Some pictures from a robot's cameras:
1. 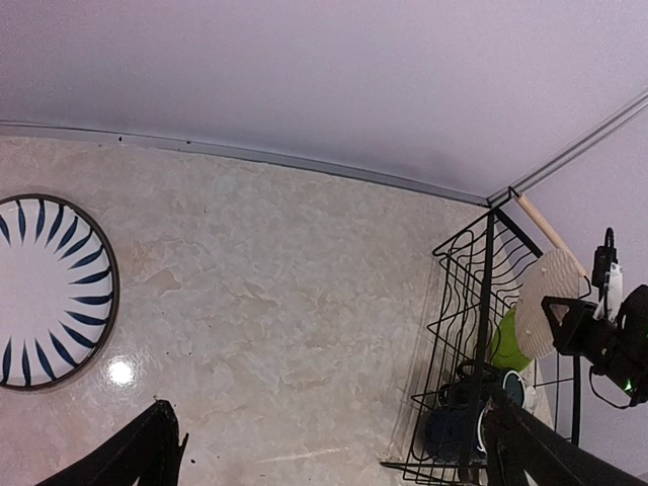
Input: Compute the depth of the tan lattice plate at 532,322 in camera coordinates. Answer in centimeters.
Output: roughly 46.7 cm
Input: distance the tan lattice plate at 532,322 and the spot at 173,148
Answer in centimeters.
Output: roughly 58.8 cm
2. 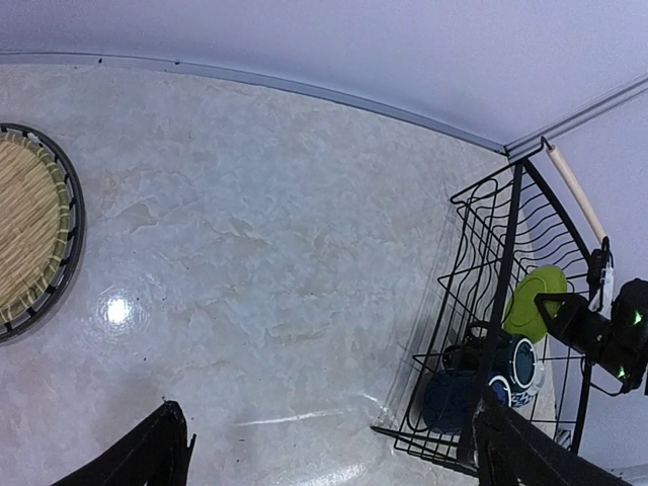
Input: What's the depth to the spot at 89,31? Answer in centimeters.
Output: roughly 31.0 cm
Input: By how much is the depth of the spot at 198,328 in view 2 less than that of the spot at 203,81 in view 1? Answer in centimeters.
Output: 7.7 cm
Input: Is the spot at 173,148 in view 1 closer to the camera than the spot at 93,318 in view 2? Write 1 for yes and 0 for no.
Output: 0
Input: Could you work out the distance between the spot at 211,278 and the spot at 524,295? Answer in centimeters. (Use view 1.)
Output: roughly 45.8 cm
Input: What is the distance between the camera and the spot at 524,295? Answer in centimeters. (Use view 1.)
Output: roughly 49.8 cm
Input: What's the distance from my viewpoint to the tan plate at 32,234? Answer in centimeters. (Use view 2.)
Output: roughly 23.4 cm
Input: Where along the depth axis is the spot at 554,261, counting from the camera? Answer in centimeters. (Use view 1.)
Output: roughly 46.8 cm
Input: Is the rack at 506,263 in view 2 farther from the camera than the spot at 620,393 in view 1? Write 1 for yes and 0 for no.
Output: 0
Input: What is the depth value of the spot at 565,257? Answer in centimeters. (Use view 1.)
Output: roughly 45.9 cm
